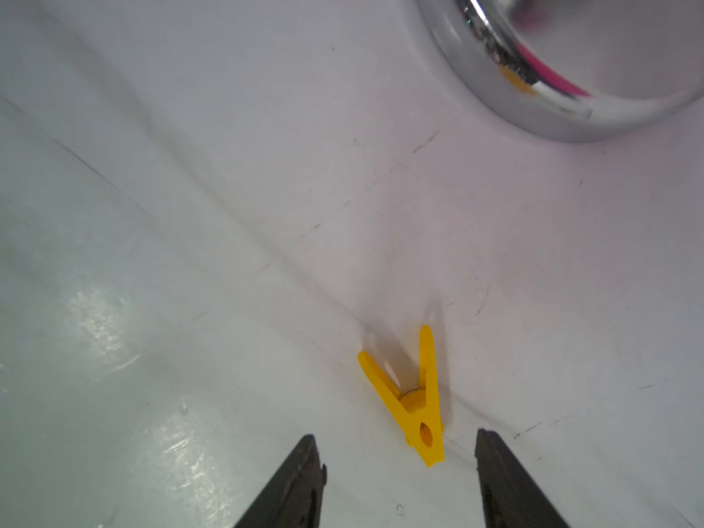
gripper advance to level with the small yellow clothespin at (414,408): 0.027 m
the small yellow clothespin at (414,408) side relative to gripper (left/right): Right
